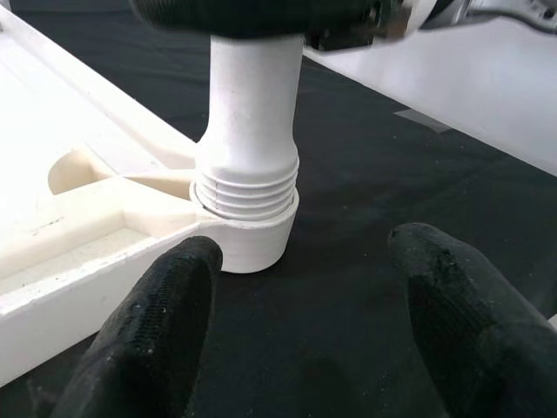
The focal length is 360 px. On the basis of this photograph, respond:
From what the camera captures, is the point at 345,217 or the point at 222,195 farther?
the point at 345,217

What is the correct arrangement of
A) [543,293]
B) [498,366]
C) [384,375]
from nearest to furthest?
1. [498,366]
2. [384,375]
3. [543,293]

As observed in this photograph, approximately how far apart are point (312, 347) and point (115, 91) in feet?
0.917

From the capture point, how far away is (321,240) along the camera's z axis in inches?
10.01

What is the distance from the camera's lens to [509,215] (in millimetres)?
333

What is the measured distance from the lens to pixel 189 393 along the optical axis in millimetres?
70

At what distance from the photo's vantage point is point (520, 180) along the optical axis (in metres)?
0.395

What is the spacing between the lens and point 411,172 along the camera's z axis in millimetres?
365

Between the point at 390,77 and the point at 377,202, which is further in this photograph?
the point at 390,77

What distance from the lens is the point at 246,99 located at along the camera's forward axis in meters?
0.163

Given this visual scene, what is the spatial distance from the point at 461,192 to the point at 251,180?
0.844 ft

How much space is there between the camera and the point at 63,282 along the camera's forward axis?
147mm

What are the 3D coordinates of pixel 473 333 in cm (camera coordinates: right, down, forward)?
(3.5, 2.2, 6.2)

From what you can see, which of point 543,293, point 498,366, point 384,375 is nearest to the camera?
point 498,366

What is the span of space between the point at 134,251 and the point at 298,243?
0.117m

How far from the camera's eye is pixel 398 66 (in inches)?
20.52

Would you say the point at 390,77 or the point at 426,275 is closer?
the point at 426,275

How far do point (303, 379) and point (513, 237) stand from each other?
0.243m

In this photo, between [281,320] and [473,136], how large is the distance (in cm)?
40.6

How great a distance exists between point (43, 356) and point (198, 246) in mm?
126

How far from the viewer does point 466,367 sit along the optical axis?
62 millimetres

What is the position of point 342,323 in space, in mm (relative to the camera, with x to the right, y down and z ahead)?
(37, 64, 204)

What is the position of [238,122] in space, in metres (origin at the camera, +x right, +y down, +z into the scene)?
(-0.020, -0.044, 0.171)
